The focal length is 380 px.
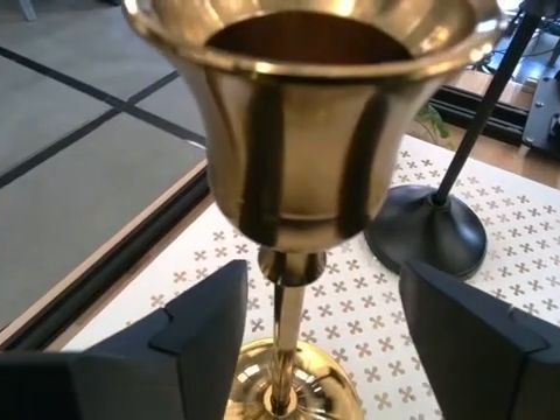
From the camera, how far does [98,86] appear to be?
2.248 m

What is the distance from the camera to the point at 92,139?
191.6 cm

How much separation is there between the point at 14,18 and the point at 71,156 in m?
1.855

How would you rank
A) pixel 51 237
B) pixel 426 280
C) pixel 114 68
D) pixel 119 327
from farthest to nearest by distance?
pixel 114 68 > pixel 51 237 > pixel 119 327 > pixel 426 280

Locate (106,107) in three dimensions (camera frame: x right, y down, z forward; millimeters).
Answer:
(-953, -563, 2111)

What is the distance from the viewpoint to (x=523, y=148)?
20.21 inches

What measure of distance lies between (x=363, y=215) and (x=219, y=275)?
0.041 m

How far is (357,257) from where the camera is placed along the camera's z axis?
20.7 cm

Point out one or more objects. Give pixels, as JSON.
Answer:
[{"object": "shiny gold candle stick holder", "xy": [301, 128]}]

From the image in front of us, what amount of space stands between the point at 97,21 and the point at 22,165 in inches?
63.74

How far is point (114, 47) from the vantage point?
2596mm

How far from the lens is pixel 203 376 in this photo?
0.070 m

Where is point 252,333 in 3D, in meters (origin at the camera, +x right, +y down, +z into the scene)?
(-0.013, 0.058, 0.177)

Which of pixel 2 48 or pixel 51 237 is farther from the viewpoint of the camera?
pixel 2 48

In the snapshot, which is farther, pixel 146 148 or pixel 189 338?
pixel 146 148

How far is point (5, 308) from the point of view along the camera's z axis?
1294 millimetres

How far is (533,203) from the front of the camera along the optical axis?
236mm

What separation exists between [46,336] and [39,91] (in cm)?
236.8
